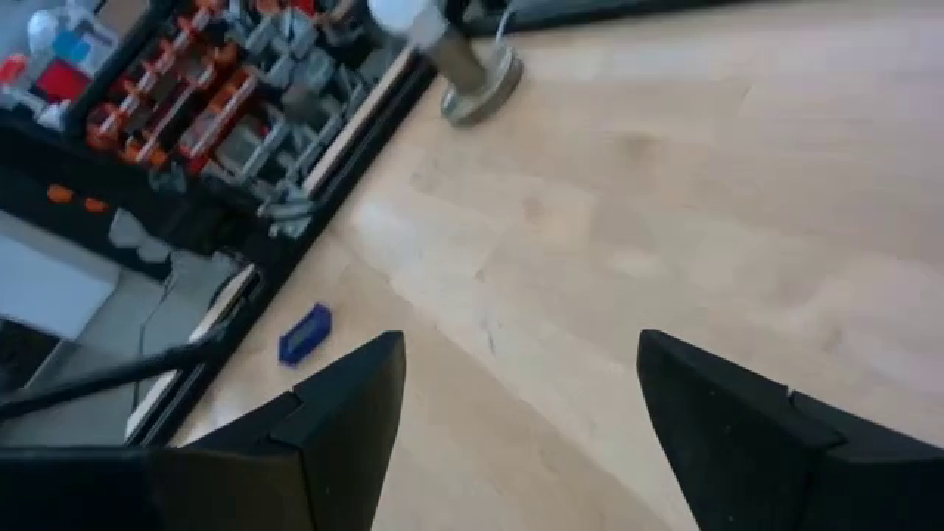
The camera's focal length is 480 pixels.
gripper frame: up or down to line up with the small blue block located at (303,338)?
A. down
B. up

A. down

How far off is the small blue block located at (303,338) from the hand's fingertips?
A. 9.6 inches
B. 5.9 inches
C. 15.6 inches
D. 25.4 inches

C. 15.6 inches

